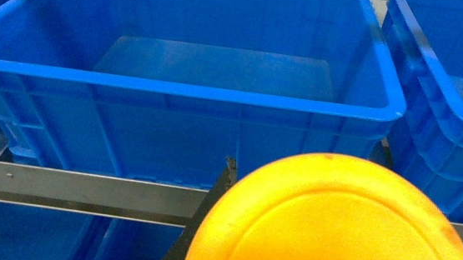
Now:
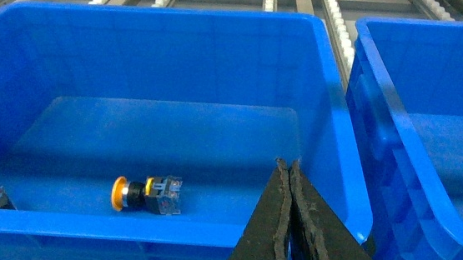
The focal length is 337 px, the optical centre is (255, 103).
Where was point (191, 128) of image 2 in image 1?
[238, 69]
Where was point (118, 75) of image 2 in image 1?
[177, 19]
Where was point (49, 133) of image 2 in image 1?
[119, 63]
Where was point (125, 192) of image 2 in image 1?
hidden
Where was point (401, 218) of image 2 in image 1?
[421, 127]
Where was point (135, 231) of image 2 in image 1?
[242, 96]
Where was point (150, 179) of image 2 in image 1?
hidden
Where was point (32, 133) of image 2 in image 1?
[105, 62]
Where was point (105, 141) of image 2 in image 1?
[167, 73]
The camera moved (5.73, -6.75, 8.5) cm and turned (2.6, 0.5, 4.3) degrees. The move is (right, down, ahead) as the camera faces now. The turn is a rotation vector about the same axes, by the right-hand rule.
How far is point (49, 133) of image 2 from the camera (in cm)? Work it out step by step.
Match in image 1: (119, 63)
Lens distortion: small
Corrected for the turn = (119, 63) rotated by (-2.6, -0.5, -4.3) degrees = (114, 89)
Disparity in x = 114 − 49 = 65 px
Pixels from centre = 114 − 255 = -141 px
Depth = (focal length × move right − pixels from centre × move ahead) ÷ disparity = (337 × 5.73 − (-141) × 8.5) ÷ 65 = (1931.01 − (-1198.5)) ÷ 65 = 3129.51 ÷ 65 = 48.1 cm
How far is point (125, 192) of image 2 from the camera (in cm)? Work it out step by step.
Match in image 1: hidden, so can't triangulate
Depth ≈ 37.7 cm
